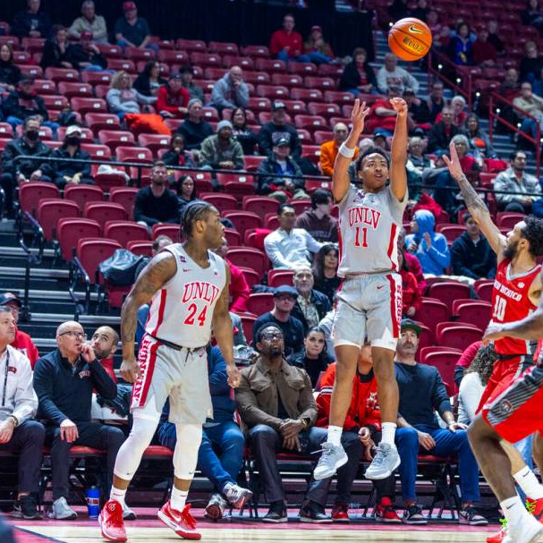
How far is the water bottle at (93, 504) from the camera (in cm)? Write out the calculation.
Opposite edges: (93, 486), (93, 519)
Real span ≈ 24.0 cm
Span in pixels = 519 − 486 = 33 px
Focal length ≈ 1170 px
Distance from the camera = focal length × real span / span in pixels = 1170 × 24.0 / 33 = 850.9 cm
